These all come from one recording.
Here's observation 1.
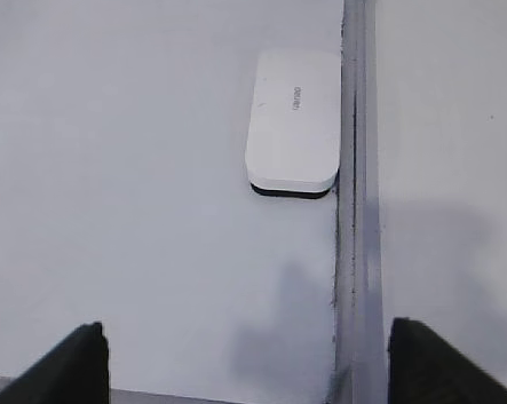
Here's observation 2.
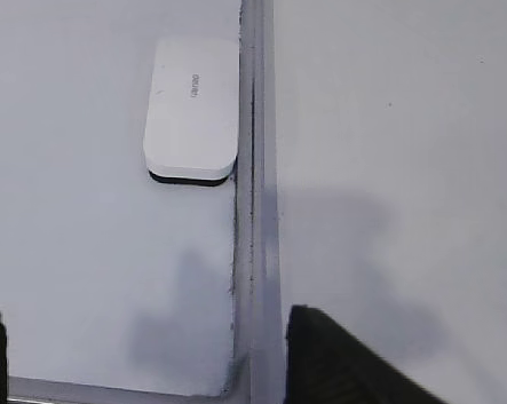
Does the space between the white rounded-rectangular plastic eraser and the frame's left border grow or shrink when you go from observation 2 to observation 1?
grow
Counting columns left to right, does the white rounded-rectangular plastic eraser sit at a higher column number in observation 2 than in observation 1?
no
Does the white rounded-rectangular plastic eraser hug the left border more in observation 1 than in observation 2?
no
